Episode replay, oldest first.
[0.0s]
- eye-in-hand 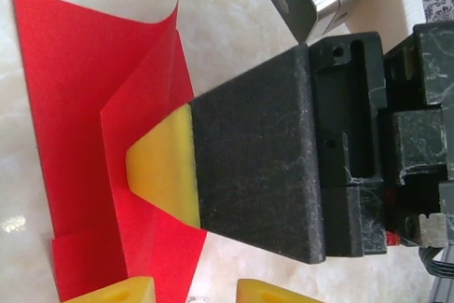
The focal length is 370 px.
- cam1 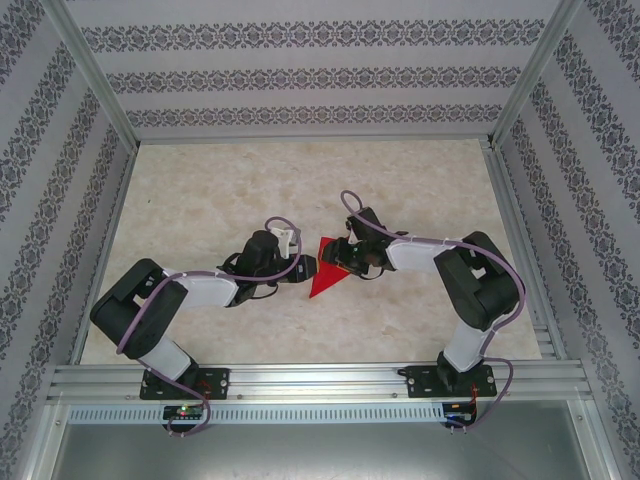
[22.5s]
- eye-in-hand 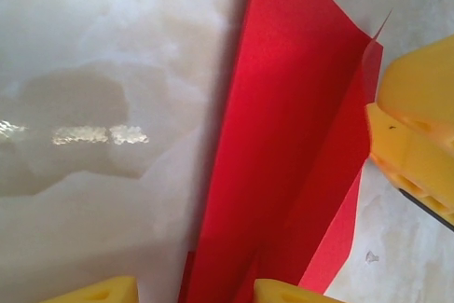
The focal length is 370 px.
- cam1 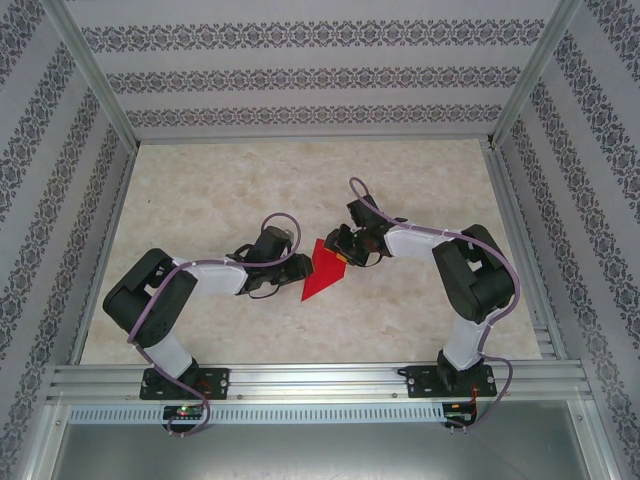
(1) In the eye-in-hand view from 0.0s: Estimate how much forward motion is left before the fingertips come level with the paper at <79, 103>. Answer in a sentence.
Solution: The remaining forward travel before the fingers are even with the paper at <79, 103> is 0.080 meters.
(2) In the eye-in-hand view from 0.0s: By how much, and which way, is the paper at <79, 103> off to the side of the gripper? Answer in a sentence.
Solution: Taken left-right from the claw, the paper at <79, 103> is located 0.049 meters left.
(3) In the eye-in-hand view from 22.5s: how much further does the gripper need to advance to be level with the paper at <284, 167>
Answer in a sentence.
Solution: Only counting the approach direction, the paper at <284, 167> is forward of the fingertip plane by 0.048 meters.
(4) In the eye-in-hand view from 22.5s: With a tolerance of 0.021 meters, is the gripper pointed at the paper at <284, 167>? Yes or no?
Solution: no
